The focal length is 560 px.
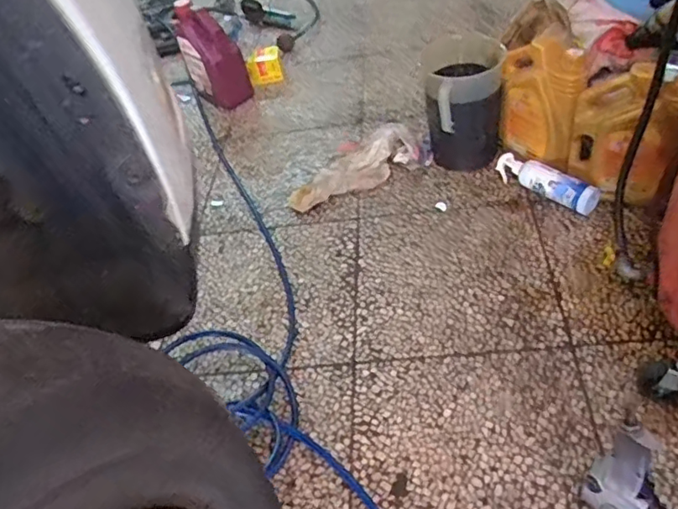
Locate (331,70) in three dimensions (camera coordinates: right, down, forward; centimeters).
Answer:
(-2.0, -55.1, 170.0)

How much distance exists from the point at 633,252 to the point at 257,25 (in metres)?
1.46

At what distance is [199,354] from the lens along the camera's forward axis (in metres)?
1.05

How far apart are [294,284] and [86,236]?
723 mm

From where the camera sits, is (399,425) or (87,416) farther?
(399,425)

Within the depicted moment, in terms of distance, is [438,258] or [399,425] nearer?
[399,425]

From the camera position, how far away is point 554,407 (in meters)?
0.89

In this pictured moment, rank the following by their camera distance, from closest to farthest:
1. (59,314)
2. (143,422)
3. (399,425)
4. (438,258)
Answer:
(143,422) < (59,314) < (399,425) < (438,258)

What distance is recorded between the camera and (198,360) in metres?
1.06

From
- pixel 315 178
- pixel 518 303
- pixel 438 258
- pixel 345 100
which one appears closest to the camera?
pixel 518 303

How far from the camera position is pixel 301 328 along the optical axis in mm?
1089

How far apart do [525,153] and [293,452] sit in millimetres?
803

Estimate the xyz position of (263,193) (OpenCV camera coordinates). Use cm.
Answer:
(-18.0, -14.7, 138.4)

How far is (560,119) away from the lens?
113.1 centimetres

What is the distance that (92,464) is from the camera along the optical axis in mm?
278

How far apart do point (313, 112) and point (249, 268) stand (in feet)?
1.81

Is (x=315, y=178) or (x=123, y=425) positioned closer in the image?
(x=123, y=425)

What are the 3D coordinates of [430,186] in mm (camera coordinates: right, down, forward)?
(215, -158, 1301)

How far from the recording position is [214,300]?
1170 millimetres

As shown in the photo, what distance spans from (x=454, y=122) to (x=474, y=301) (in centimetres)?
40.5

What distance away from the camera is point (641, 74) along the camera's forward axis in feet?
3.33

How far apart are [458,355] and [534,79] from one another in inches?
23.45

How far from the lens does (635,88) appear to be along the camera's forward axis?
3.390 ft
